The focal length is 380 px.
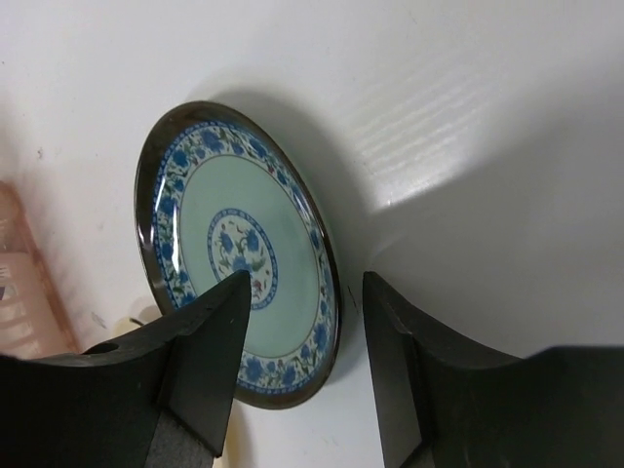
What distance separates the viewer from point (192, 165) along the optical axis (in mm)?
199

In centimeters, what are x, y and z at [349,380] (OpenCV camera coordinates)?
(1.3, 6.7, 17.0)

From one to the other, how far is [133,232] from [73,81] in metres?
0.119

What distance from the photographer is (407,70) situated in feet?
0.396

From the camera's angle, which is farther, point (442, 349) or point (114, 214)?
point (114, 214)

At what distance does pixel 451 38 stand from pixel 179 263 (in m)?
0.188

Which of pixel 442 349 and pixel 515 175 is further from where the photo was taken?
pixel 515 175

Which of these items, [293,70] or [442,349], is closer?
[442,349]

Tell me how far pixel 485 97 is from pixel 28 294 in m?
0.488

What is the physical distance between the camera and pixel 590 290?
104 mm

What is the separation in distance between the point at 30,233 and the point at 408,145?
48.0cm

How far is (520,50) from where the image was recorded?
100mm

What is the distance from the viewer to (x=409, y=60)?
12.0 cm

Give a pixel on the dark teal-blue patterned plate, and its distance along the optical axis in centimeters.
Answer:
(239, 253), 19.4 centimeters

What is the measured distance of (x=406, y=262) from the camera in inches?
5.43

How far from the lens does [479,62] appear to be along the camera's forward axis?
0.352ft

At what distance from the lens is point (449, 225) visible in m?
0.124

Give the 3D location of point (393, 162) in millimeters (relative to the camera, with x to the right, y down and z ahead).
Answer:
(25, -24, 132)
